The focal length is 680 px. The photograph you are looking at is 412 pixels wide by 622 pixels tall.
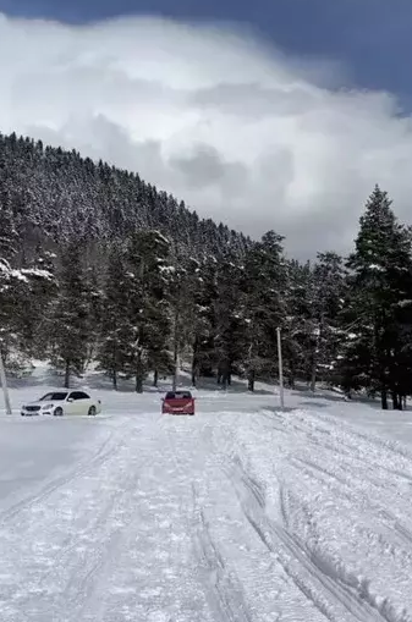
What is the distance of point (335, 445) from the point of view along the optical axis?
18157 millimetres

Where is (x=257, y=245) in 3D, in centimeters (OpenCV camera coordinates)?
(510, -656, 6747)

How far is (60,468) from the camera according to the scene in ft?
47.9

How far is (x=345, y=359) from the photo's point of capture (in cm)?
5245

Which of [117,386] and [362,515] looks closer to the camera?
[362,515]

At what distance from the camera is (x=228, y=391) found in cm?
6805

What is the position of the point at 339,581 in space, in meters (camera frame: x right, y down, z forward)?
(1.27, 2.56, 6.70)

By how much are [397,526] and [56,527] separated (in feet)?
14.3

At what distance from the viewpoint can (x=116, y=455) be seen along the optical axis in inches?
675

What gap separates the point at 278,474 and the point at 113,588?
7.36m

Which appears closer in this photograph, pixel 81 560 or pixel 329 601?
pixel 329 601

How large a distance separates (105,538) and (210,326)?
62.9 m

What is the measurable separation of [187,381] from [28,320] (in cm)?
2139

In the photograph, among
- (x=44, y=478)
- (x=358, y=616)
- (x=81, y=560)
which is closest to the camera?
(x=358, y=616)

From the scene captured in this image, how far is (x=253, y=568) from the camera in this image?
7.15 metres

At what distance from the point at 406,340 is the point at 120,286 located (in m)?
28.9

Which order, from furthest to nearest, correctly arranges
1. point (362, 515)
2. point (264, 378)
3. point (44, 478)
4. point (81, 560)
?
point (264, 378) > point (44, 478) > point (362, 515) > point (81, 560)

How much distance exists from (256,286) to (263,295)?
112cm

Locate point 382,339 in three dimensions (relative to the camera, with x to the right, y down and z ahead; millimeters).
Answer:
(12632, 1995, 49201)

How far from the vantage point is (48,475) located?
44.3 ft

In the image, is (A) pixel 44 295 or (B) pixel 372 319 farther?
(A) pixel 44 295

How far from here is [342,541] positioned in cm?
806

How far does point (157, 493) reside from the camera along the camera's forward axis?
11746 millimetres
